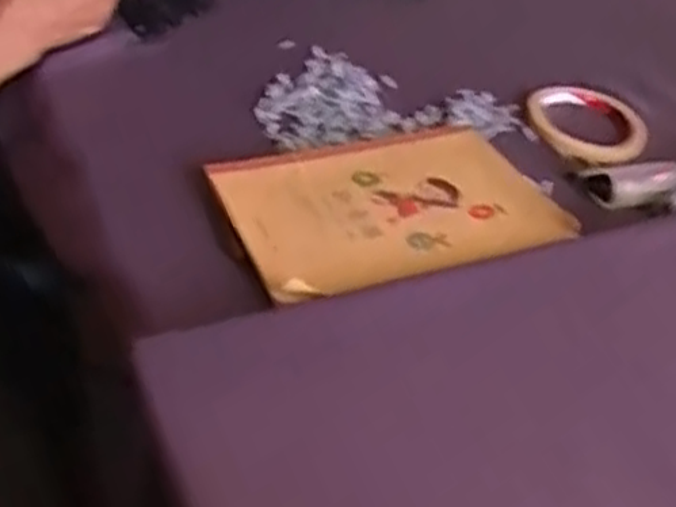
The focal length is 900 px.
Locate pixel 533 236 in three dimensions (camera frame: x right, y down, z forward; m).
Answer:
(0.131, -0.011, 0.605)

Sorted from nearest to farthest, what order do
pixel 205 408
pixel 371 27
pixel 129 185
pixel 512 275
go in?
1. pixel 205 408
2. pixel 512 275
3. pixel 129 185
4. pixel 371 27

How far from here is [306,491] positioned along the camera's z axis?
0.51 m

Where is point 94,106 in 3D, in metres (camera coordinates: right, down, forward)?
(-0.179, -0.108, 0.660)

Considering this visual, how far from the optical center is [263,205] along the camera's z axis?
58.8 cm

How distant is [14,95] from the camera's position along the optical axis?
2.219 feet

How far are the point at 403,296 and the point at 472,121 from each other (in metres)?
0.25

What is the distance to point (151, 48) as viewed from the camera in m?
0.74

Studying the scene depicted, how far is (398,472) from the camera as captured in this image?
52.3cm

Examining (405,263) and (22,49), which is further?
(22,49)

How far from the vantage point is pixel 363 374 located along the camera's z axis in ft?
1.67

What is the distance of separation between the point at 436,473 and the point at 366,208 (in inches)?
7.03

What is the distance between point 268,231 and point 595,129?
0.36 m

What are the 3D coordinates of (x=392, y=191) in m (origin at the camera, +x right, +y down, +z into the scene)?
(0.038, -0.043, 0.623)

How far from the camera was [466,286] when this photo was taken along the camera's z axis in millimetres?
532

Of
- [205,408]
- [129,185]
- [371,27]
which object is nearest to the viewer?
[205,408]

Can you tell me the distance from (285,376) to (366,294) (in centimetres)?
6.8

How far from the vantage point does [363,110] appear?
0.72 meters

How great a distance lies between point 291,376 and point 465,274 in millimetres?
123

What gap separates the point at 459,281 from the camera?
534 millimetres

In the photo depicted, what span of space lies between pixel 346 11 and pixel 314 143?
22.0 centimetres

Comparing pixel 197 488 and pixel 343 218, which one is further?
pixel 343 218

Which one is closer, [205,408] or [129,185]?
[205,408]
